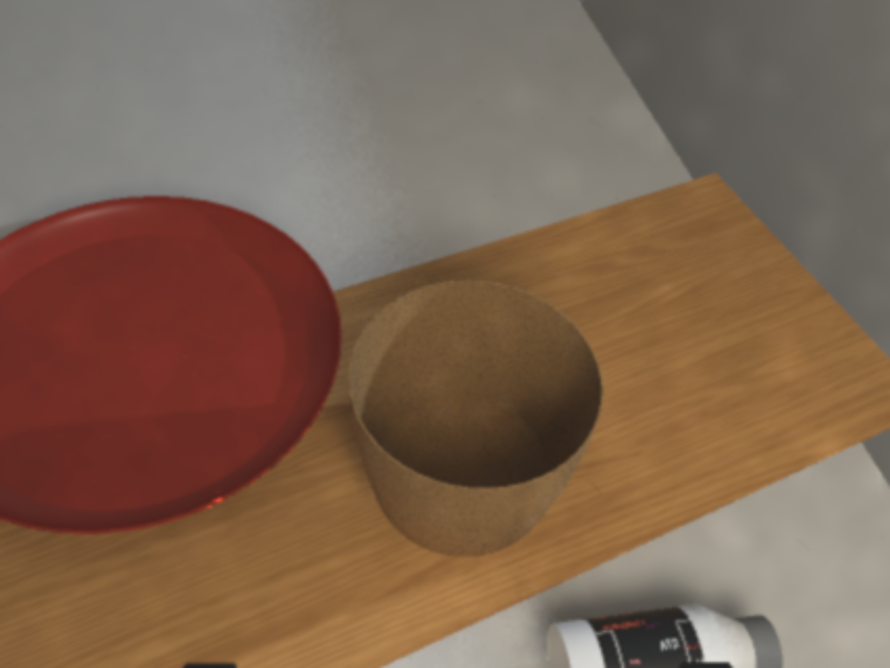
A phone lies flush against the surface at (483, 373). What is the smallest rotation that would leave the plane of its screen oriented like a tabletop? 81 deg
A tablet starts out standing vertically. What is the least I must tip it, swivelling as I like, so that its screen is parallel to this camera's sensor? 52 deg
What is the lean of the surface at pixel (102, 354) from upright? 90 deg
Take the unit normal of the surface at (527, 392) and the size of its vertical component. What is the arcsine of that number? 9 deg
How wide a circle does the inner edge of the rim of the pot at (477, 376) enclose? 122 millimetres
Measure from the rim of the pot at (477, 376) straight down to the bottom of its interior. 92 millimetres
